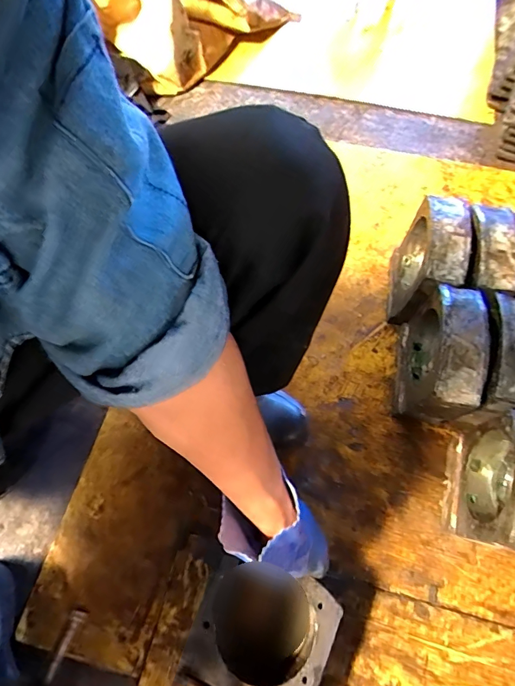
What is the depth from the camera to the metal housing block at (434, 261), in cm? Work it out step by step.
Edge pixels: (425, 197), (405, 318)
True size across the view ≈ 19.8 cm
Size in the image = √((425 − 405)² + (318 − 197)²) = 123 px
Focal length ≈ 410 px
Depth = focal length × true size / size in the image = 410 × 19.8 / 123 = 66.0 cm
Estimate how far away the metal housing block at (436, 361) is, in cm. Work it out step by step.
Edge pixels: (451, 286), (437, 422)
True size across the view ≈ 20.5 cm
Size in the image = √((451 − 437)² + (422 − 286)²) = 137 px
Depth = focal length × true size / size in the image = 410 × 20.5 / 137 = 61.4 cm
